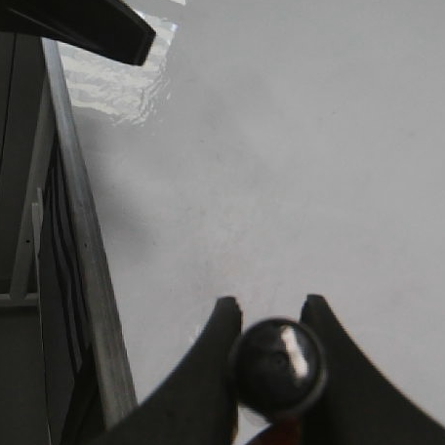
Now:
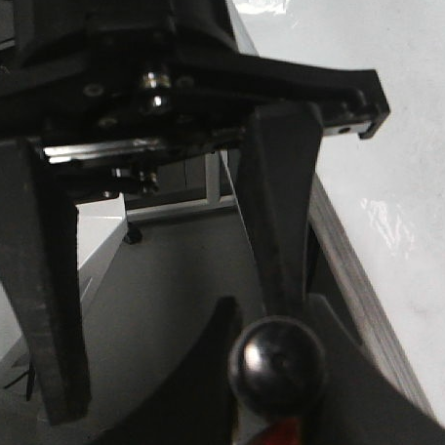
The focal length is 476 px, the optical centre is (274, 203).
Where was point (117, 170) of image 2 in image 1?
moved
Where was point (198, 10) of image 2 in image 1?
moved
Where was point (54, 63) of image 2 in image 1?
moved
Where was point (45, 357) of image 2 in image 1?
moved
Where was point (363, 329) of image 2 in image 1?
hidden
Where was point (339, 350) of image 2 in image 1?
on the gripper
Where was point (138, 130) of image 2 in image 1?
moved
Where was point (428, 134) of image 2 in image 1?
[217, 238]
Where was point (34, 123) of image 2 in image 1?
moved
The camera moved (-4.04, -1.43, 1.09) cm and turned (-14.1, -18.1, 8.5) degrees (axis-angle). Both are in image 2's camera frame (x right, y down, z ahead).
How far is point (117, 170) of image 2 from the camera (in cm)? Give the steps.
Same point in image 1: it moved, so can't triangulate
Depth by eye ~ 15.4 cm
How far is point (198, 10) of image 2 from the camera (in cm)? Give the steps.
Same point in image 1: it moved, so can't triangulate
Depth by eye ~ 13.3 cm
